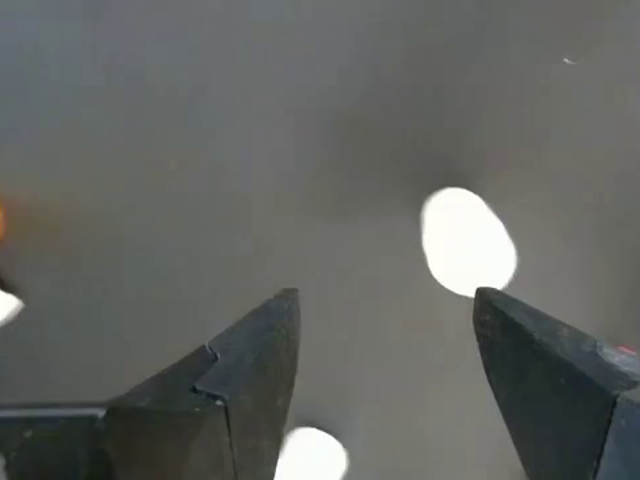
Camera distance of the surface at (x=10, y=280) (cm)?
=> 29.0 centimeters.
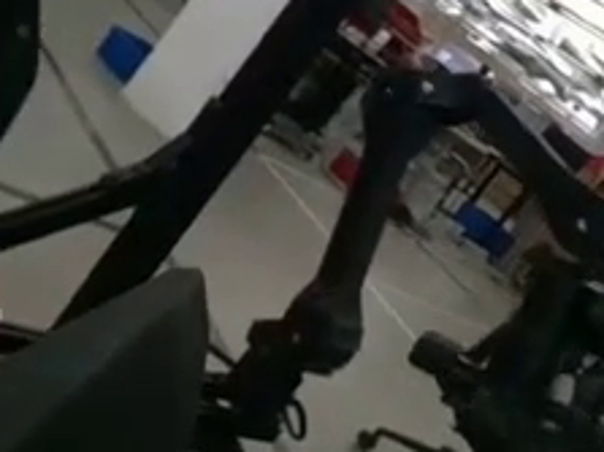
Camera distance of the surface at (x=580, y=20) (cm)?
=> 501.7 centimeters.
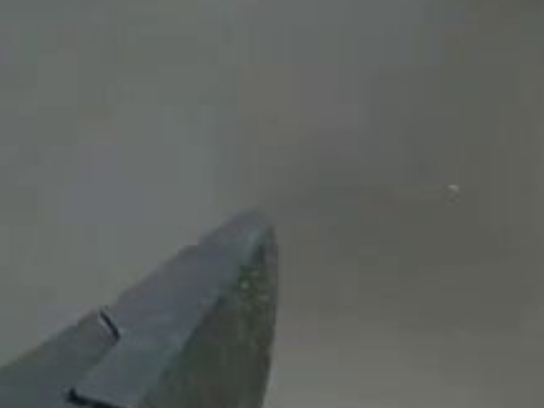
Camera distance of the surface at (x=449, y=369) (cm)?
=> 24.8 centimeters.
